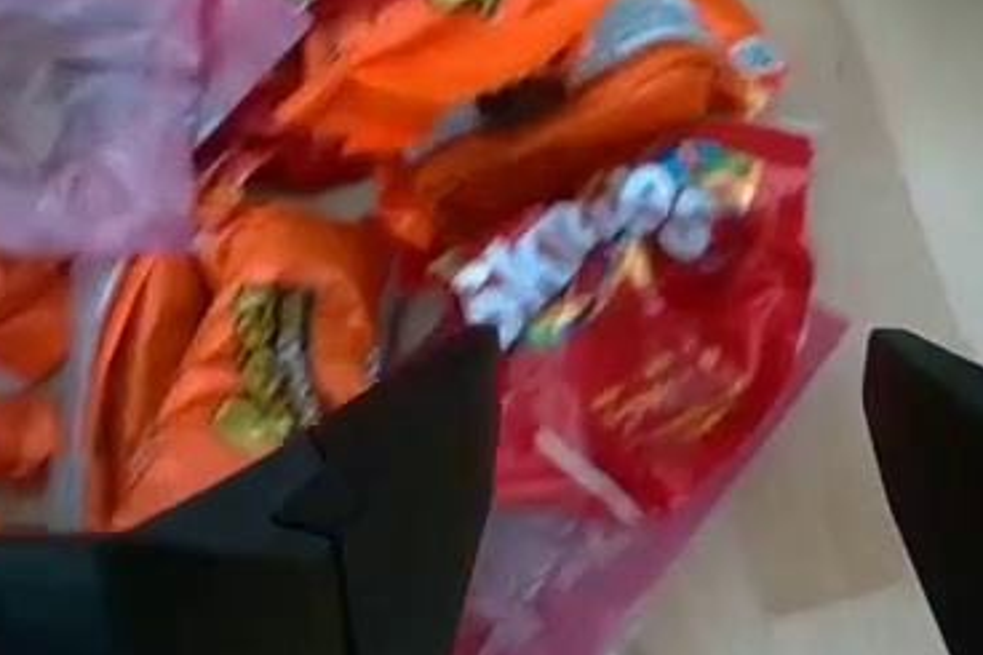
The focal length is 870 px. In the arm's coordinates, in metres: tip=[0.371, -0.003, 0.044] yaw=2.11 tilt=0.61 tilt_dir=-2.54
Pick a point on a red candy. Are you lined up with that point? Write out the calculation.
Red candy: pixel (645, 322)
Spot straight below the gripper: (686, 365)
Offset right in the image ≈ -0.007 m
Offset up in the image ≈ 0.006 m
Image right, in the arm's axes = (cos(yaw), sin(yaw)) = (cos(2.11), sin(2.11)) = (-0.513, 0.858)
Image up, in the arm's axes = (-sin(yaw), cos(yaw)) = (-0.858, -0.513)
Move = offset right × image right + offset up × image up = -0.007 × (-0.513, 0.858) + 0.006 × (-0.858, -0.513) = (-0.002, -0.009) m
New position = tip + move = (0.371, -0.003) + (-0.002, -0.009) = (0.369, -0.012) m
Distance to move = √((-0.002)² + (-0.009)²) = 0.009 m
Lined up (within 0.02 m)? 0.009 < 0.02, so yes
